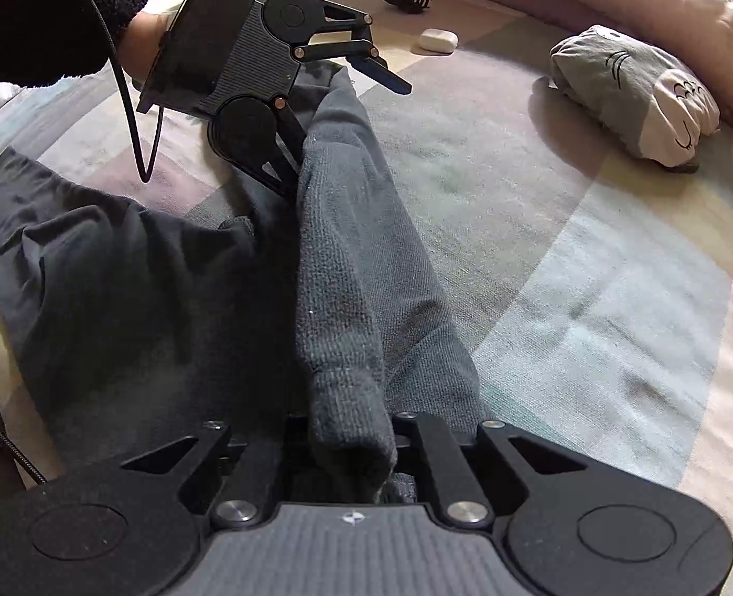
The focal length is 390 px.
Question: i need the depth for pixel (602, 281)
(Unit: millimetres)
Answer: 247 mm

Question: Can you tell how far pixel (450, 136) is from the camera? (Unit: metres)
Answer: 0.326 m

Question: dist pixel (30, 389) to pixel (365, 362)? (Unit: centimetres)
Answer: 29.7 cm

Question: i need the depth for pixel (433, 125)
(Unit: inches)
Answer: 13.2 in

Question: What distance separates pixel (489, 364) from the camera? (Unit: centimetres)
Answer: 22.1 cm

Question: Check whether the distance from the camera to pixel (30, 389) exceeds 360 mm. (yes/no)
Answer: no

